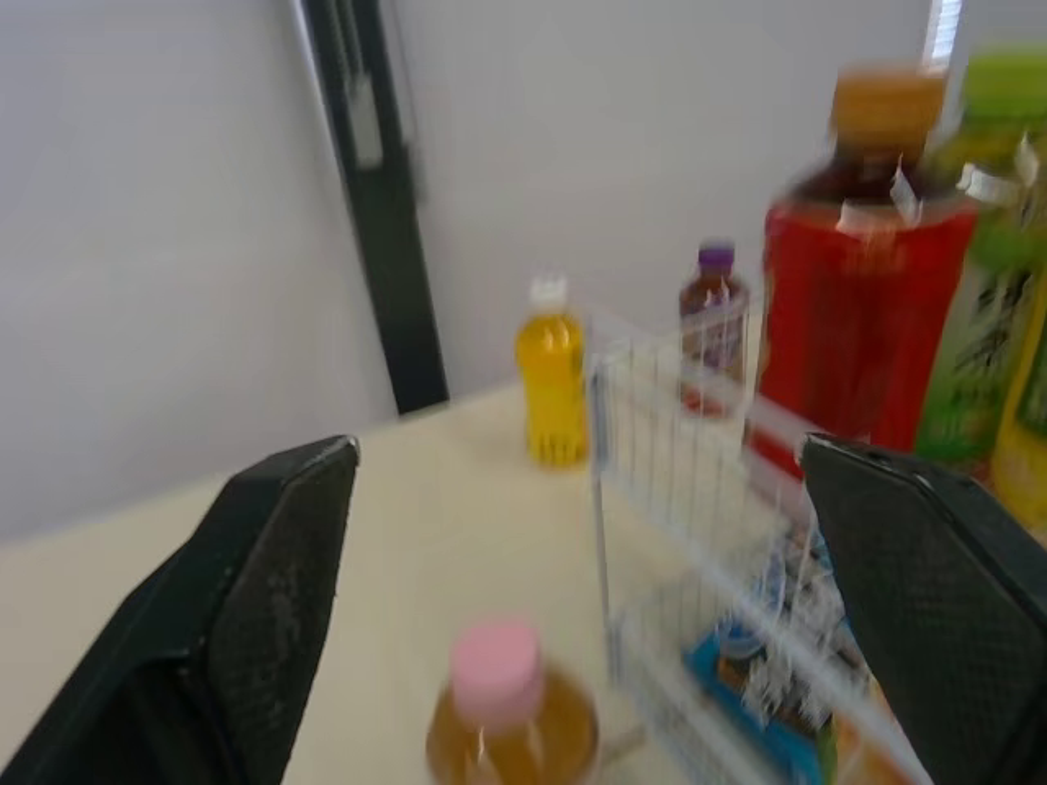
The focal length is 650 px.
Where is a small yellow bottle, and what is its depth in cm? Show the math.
Pixel: (553, 385)
Edges: (547, 278), (553, 468)
Apparent size = √((553 - 547)² + (468 - 278)²) = 190 px
Physical size ≈ 16.1 cm
Distance from the camera = focal length × physical size / apparent size = 650 × 16.1 / 190 = 55.1 cm
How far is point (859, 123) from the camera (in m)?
0.188
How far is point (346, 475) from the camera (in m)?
0.095
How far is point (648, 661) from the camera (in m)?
0.347
